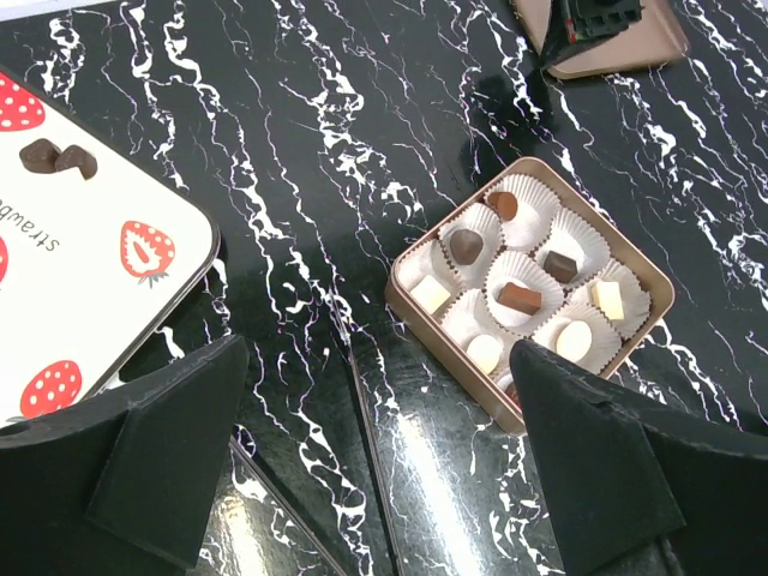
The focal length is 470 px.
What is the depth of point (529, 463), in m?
0.393
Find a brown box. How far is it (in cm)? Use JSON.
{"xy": [654, 282], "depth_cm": 40.7}
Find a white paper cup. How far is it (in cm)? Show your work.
Pixel: (513, 267)
Opposite edges: (491, 266), (545, 320)
Span in the image = √((545 − 491)² + (320 − 266)²) = 76 px
Physical span ≈ 6.8 cm
Depth = focal length × physical span / span in the image = 470 × 6.8 / 76 = 42.1 cm
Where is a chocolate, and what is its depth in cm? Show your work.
Pixel: (465, 243)
Opposite edges: (466, 229), (466, 264)
Span in the image = 264 − 229 = 35 px
Physical span ≈ 3.2 cm
Depth = focal length × physical span / span in the image = 470 × 3.2 / 35 = 43.0 cm
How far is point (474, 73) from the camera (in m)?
0.521
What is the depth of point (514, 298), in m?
0.419
